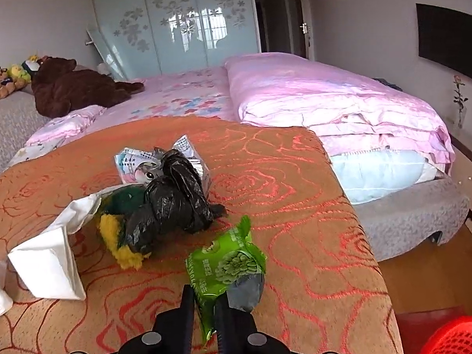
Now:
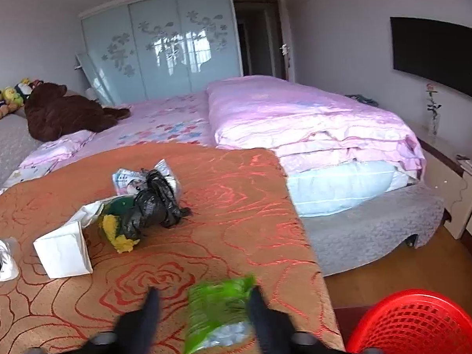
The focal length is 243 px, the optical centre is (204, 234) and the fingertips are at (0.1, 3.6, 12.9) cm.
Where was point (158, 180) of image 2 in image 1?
[180, 166]
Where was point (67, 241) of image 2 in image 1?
[46, 259]
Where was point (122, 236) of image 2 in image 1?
[126, 248]
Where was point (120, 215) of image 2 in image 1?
[125, 215]
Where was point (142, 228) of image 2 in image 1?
[156, 235]
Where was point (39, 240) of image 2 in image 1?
[17, 249]
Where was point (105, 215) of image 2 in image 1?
[104, 214]
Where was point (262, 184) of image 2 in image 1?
[311, 174]
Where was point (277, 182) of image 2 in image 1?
[328, 172]
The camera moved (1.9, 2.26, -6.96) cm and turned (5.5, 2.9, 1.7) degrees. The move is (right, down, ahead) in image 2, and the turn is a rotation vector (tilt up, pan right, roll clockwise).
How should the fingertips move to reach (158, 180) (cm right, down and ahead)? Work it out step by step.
In image 1: (180, 166)
Lens distortion: small
Corrected for the turn = (180, 166) rotated by (-5.5, -2.9, -1.7) degrees = (167, 191)
Shift in y = 191 − 180 = 11 px
Pixels from centre = 191 − 234 = -43 px
Depth = (focal length × move down − pixels from centre × move ahead) / shift = (243 × 2.26 − (-43) × (-6.96)) / 11 = (549.18 − 299.28) / 11 = 249.9 / 11 = 22.7 cm
Right of the camera ≈ -4.4 cm
Down from the camera ≈ -5.2 cm
Offset = (right, down, depth) − fingertips = (-4.4, -5.2, 22.7) − (0.1, 3.6, 12.9) = (-4.5, -8.8, 9.8) cm
If I closed now, would that point be between the fingertips? no
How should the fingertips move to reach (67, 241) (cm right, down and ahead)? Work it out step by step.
In image 1: (46, 259)
Lens distortion: large, but it has little effect on this depth
Corrected for the turn = (46, 259) rotated by (-5.5, -2.9, -1.7) degrees = (26, 289)
Shift in y = 289 − 241 = 48 px
Pixels from centre = 289 − 234 = 55 px
Depth = (focal length × move down − pixels from centre × move ahead) / shift = (243 × 2.26 − 55 × (-6.96)) / 48 = (549.18 − (-382.8)) / 48 = 931.98 / 48 = 19.4 cm
Right of the camera ≈ -12.4 cm
Down from the camera ≈ 0.7 cm
Offset = (right, down, depth) − fingertips = (-12.4, 0.7, 19.4) − (0.1, 3.6, 12.9) = (-12.5, -2.9, 6.5) cm
If I closed now, would that point be between the fingertips? no
